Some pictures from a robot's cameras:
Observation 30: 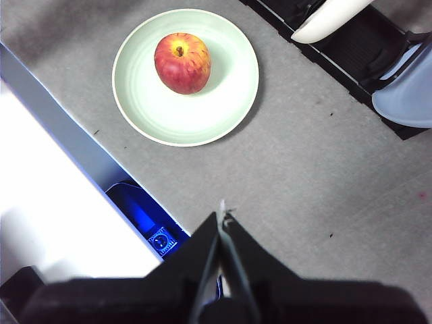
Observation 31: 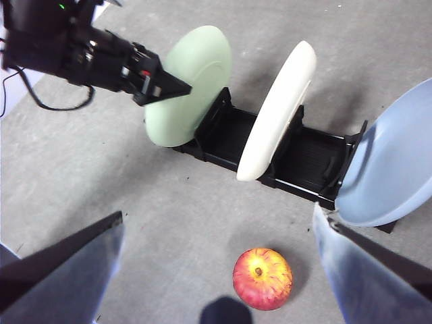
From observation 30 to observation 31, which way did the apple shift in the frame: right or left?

right

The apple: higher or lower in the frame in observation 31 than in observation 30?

lower

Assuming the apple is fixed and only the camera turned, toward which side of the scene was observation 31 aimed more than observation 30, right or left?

left

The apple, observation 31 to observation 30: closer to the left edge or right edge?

left edge

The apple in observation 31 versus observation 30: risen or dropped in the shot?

dropped

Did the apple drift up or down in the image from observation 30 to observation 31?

down

